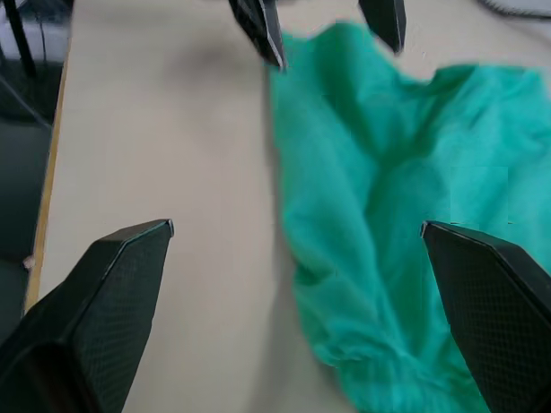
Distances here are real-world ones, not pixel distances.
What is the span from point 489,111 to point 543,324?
232 millimetres

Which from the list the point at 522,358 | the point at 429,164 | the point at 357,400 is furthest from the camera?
the point at 429,164

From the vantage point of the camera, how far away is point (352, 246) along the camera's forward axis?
159 mm

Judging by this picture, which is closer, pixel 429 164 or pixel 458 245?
pixel 458 245

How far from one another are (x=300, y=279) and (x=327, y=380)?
4.3 centimetres

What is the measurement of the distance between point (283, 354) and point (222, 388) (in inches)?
1.07

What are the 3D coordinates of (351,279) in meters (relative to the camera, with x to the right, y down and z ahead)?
(0.033, 0.032, 0.155)

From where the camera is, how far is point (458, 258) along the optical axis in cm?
8.3

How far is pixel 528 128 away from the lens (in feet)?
0.855

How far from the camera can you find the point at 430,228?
3.93 inches

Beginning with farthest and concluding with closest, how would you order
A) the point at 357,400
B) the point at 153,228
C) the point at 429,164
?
1. the point at 429,164
2. the point at 357,400
3. the point at 153,228

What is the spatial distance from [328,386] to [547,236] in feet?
0.526

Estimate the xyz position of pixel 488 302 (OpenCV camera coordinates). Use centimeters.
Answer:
(4.3, 1.9, 7.0)

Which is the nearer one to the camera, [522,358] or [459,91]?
[522,358]

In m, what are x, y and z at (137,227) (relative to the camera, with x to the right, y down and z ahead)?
(-0.034, 0.005, 0.088)

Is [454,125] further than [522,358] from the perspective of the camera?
Yes

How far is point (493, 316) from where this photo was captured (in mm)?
69

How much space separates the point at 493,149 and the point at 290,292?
0.562ft

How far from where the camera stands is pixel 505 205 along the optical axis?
202 mm

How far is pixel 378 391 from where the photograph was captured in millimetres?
130

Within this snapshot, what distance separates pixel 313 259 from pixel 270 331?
0.122 ft

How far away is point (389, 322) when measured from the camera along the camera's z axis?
0.145 metres

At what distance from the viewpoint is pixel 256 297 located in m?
0.156
